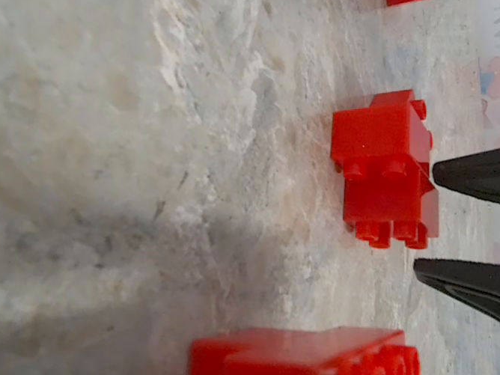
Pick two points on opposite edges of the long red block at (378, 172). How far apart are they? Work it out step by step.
Physical size ~ 3.3 cm
Endpoints: (344, 175), (429, 168)
Size in pixels = sqrt((429 - 344)**2 + (175 - 168)**2) = 85 px
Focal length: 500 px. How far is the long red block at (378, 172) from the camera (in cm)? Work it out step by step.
Distance = focal length * physical size / size in pixels = 500 * 3.3 / 85 = 19.4 cm
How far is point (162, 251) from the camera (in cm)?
11.2
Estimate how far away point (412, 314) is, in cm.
27.5
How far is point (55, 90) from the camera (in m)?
0.09
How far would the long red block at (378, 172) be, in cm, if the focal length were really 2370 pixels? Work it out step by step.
Distance = focal length * physical size / size in pixels = 2370 * 3.3 / 85 = 92.0 cm
